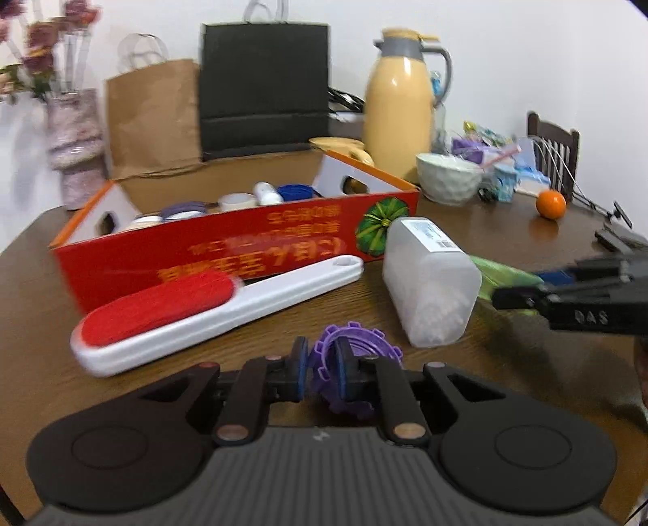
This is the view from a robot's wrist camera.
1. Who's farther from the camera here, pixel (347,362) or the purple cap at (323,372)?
The purple cap at (323,372)
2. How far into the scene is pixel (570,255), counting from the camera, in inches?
12.9 inches
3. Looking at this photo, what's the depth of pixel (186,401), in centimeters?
6.8 centimeters
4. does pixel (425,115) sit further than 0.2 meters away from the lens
Yep
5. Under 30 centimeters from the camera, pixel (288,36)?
Nope
